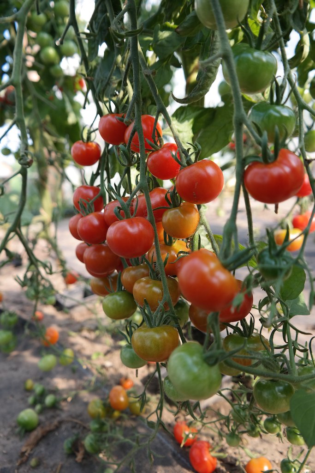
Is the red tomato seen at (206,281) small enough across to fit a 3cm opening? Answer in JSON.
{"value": false}
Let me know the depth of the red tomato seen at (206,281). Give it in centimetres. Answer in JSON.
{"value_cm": 27.0}
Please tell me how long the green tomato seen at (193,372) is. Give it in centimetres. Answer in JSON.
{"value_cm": 4.4}
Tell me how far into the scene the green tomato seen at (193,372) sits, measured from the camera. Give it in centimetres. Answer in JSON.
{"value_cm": 29.5}
